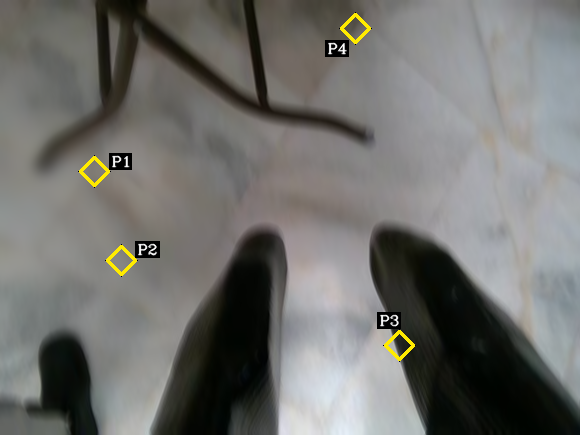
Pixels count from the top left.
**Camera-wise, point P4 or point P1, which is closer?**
point P1

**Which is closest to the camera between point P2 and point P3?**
point P3

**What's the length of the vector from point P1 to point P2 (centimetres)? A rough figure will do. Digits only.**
18

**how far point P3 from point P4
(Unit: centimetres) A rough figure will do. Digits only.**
86

